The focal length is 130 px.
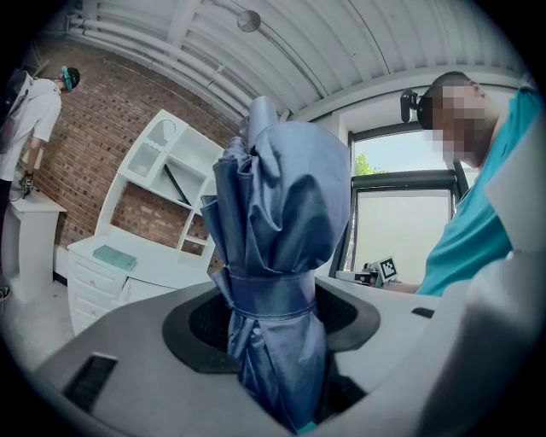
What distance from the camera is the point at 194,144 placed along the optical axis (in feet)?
3.664

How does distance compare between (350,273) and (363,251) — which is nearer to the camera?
(350,273)

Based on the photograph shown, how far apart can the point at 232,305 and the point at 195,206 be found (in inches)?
44.90

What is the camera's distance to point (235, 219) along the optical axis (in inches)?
2.92

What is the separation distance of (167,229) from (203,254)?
0.454 m

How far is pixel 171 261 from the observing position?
2.994 feet

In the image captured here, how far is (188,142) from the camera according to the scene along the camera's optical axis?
43.01 inches

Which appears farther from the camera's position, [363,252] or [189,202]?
[189,202]

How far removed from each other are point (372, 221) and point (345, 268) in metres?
0.464

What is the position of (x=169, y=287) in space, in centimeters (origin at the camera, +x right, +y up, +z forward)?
(-60.9, -40.9, 58.1)

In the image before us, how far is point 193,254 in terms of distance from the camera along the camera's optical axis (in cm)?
121.8

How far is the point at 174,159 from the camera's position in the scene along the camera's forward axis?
0.882 m

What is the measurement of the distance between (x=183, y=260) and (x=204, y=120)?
1.611 m

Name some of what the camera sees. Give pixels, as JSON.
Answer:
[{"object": "umbrella", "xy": [277, 257]}]

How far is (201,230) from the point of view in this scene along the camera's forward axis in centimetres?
132.9

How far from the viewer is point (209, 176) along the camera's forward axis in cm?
107.7

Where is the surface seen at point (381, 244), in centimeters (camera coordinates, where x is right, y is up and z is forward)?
(87.2, -21.7, 84.6)

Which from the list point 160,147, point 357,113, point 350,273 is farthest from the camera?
point 357,113
